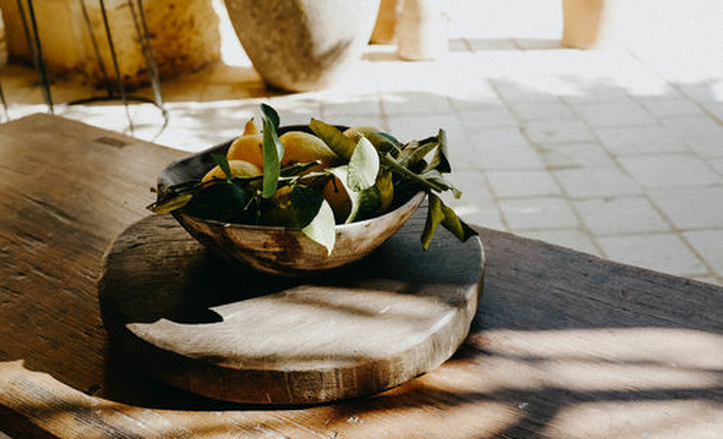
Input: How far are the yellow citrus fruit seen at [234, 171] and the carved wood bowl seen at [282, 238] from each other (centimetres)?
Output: 11.5
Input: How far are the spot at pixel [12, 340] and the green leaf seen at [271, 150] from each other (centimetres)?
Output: 41.8
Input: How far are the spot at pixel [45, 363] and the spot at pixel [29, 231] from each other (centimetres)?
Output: 32.9
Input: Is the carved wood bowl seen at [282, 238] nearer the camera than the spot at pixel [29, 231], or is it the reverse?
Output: carved wood bowl seen at [282, 238]
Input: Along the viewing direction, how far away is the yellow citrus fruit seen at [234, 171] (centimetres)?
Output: 116.1
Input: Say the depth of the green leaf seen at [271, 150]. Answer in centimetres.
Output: 107.2
